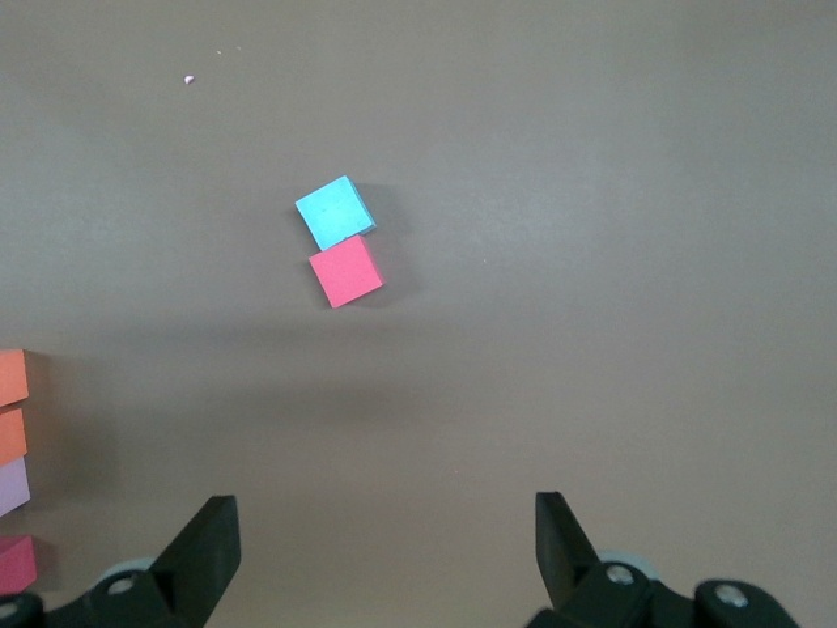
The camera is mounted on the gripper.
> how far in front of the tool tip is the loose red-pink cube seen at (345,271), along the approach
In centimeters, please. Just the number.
38
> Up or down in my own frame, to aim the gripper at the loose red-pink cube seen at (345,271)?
up
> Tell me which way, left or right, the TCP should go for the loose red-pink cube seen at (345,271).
left
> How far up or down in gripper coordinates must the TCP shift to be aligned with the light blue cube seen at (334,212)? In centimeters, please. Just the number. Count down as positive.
-12
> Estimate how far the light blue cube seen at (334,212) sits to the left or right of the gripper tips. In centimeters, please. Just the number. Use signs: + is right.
-8
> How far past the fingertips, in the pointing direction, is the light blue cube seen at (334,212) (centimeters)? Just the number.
38
